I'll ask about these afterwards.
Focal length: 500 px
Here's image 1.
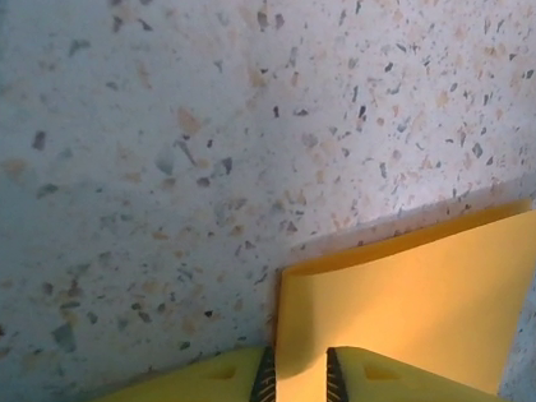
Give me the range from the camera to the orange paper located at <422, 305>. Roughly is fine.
12cm
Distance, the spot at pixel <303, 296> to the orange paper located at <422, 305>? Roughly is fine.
4cm
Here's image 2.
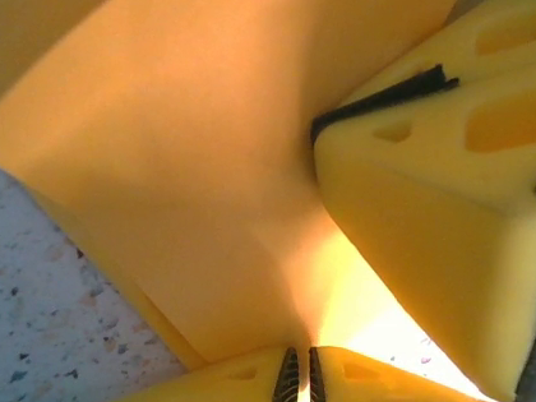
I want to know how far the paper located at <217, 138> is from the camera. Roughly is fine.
7cm
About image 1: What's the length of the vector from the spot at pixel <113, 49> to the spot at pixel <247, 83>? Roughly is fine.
2cm
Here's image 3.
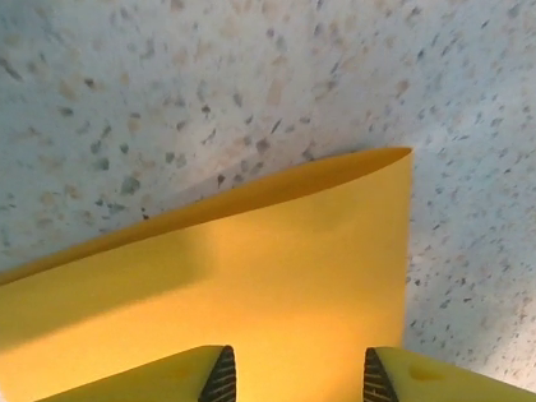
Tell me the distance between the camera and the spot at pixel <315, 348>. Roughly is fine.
14cm
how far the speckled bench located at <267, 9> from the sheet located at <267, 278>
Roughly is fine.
6cm
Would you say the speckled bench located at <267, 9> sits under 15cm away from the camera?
yes
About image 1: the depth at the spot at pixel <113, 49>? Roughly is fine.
6cm
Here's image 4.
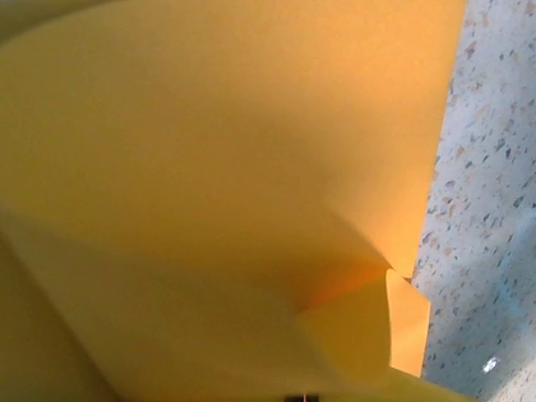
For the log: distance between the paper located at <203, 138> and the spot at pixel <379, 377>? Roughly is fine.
4cm
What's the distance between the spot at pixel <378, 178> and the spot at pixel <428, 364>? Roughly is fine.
8cm
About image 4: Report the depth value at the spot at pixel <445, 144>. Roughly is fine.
9cm
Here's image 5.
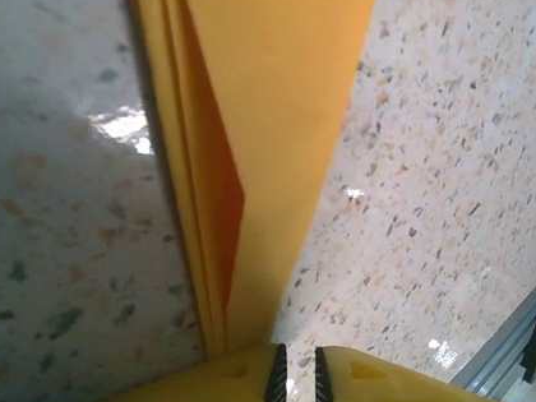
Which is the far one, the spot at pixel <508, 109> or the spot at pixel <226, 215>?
the spot at pixel <508, 109>
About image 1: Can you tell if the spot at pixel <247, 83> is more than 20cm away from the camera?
no
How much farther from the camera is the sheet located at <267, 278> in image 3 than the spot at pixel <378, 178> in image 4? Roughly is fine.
4cm
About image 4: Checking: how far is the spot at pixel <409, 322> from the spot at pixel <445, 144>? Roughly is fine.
4cm
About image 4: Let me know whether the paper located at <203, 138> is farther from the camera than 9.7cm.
no
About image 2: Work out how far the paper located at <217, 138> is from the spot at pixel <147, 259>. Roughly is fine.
2cm
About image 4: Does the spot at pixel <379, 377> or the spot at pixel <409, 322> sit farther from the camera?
the spot at pixel <409, 322>
